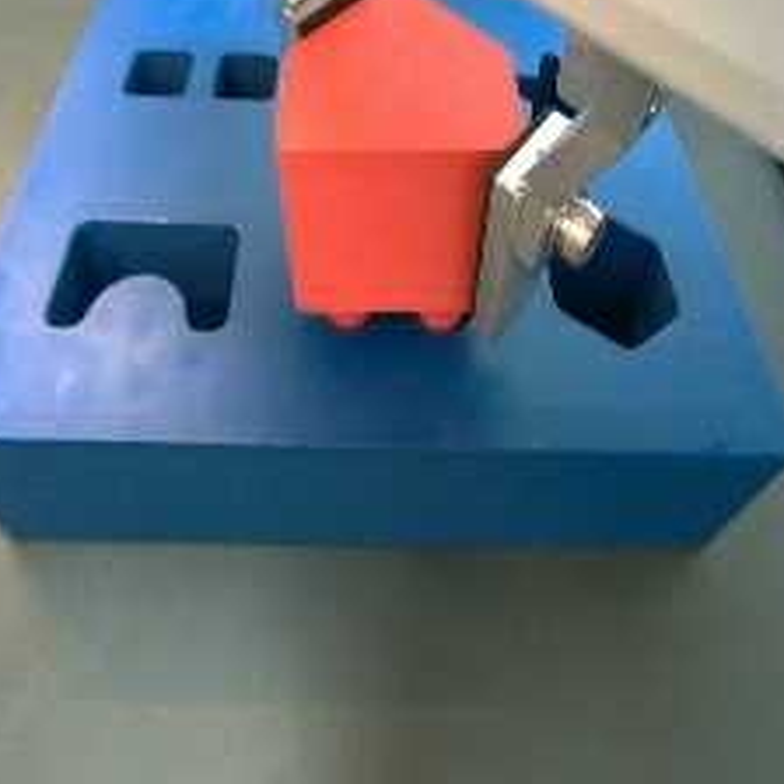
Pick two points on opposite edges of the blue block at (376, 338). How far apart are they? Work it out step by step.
Physical size: about 23.3 cm
Opposite edges: (27, 178), (743, 506)
Apparent size = sqrt((743 - 27)^2 + (506 - 178)^2) = 788 px
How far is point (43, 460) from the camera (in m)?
0.138
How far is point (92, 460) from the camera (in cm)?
13.8
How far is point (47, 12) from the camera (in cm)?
30.8
